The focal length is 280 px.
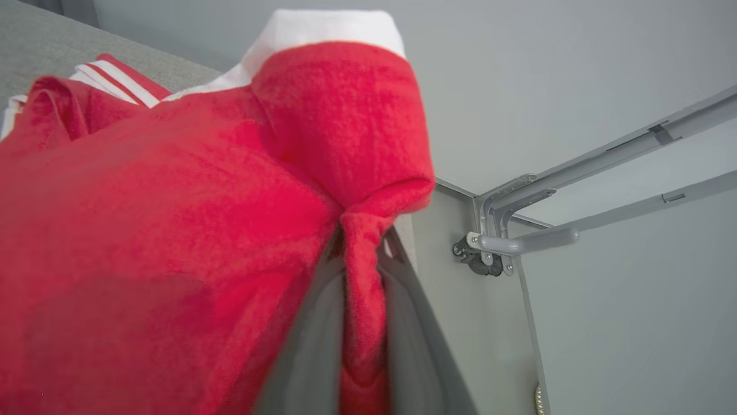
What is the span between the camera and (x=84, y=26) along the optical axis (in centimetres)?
38.8

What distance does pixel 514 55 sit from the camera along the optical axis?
1.525 feet

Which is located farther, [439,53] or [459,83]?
[459,83]

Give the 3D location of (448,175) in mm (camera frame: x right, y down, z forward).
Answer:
(232, -80, 784)

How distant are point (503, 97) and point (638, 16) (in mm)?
214

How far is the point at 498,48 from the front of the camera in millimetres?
457

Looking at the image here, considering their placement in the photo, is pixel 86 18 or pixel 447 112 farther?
pixel 447 112

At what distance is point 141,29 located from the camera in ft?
1.364

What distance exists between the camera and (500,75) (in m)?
0.501

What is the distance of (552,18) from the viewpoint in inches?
15.89

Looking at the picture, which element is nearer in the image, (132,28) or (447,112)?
(132,28)

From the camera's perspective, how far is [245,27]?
0.420 m

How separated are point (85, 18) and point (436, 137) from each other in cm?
64.3

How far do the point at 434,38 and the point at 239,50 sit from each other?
12.41 inches

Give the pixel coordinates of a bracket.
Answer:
(503, 227)

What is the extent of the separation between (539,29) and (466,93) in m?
0.148

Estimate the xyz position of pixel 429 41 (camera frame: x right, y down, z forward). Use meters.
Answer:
(0.102, -0.259, 0.444)

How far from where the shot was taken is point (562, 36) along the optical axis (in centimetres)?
41.7
